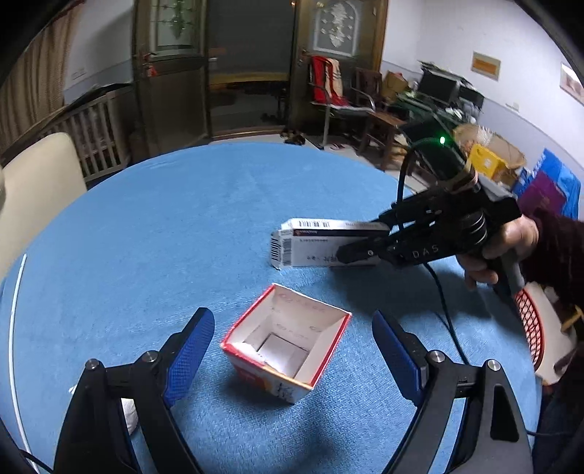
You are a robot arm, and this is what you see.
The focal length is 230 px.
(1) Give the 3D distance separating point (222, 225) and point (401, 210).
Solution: Roughly 21.9 cm in a straight line.
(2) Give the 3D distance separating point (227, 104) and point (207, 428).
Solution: Roughly 272.0 cm in a straight line.
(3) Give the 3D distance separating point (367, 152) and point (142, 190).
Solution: Roughly 223.3 cm in a straight line.
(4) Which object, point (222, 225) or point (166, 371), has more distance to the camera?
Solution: Point (222, 225) is deeper.
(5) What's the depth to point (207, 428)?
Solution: About 12.5 cm from the camera.
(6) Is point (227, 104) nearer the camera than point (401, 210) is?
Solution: no
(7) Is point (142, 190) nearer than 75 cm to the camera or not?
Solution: yes
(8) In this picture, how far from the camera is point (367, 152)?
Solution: 208.4 cm, roughly.
